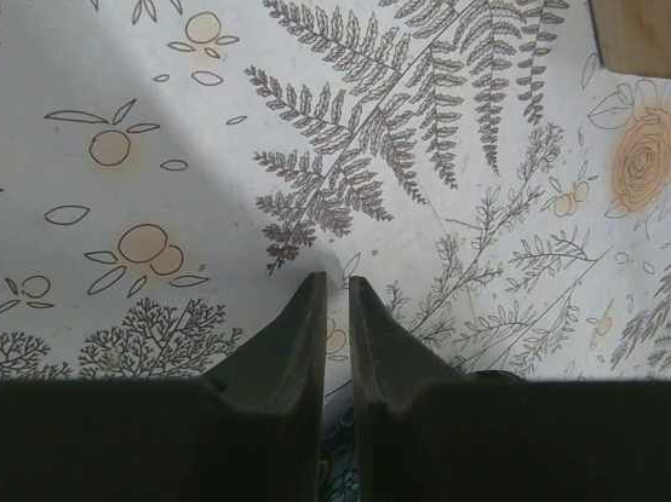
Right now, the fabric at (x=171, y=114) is 2.5 inches from the gripper tips.
